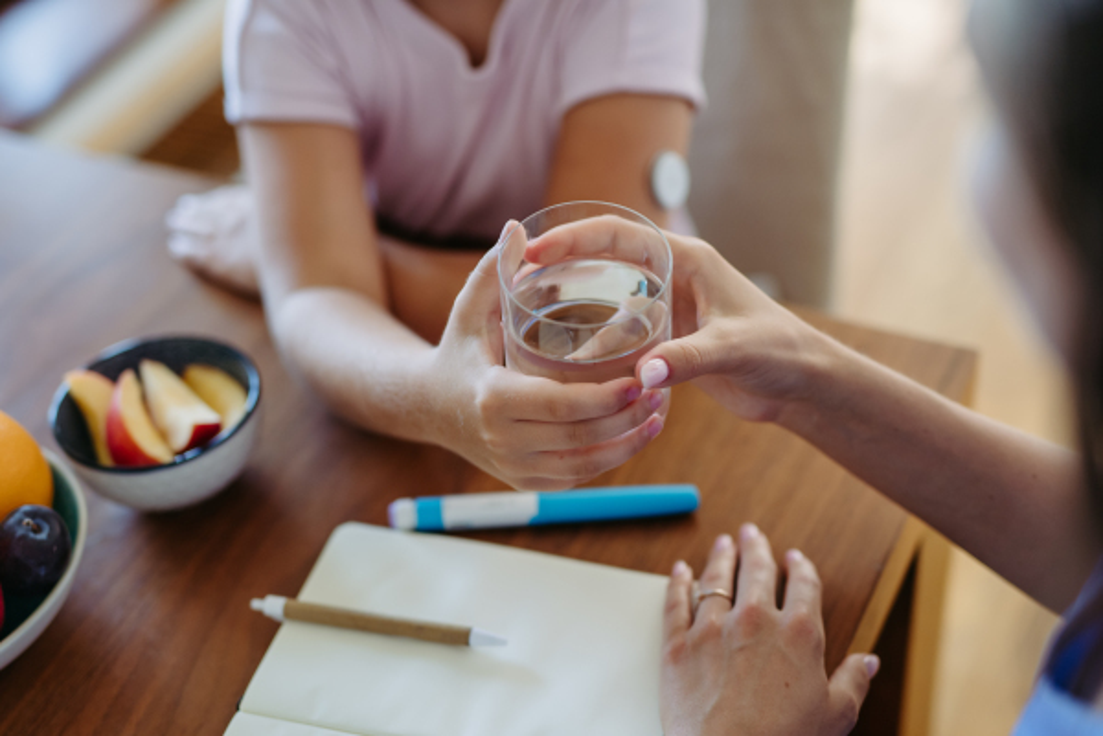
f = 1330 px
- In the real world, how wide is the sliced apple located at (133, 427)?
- roughly 2.4 cm
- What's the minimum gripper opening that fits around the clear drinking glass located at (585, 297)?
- I'd put it at 9.3 cm.
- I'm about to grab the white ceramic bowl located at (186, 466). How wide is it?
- 10.6 cm or so.
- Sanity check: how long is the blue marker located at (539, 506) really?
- About 16.5 cm, I think.
